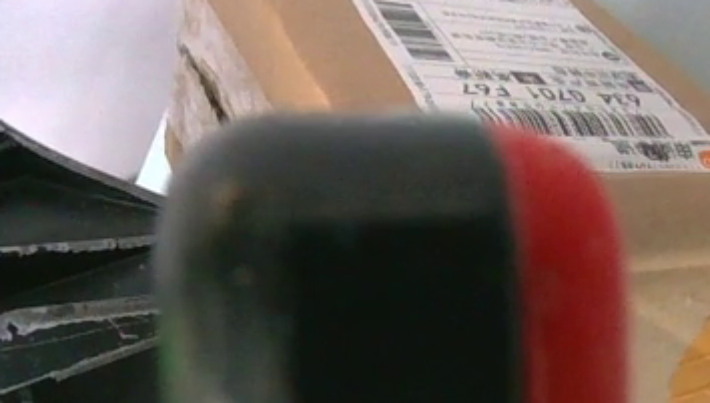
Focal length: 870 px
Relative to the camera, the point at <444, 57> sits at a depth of 21.3 cm.
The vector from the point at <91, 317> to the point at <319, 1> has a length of 10.1 cm.
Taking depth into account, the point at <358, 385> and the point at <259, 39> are 19.5 cm apart.
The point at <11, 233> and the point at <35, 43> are 45.9 cm apart.
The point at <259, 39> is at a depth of 22.9 cm.
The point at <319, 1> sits 23.2 cm from the camera.
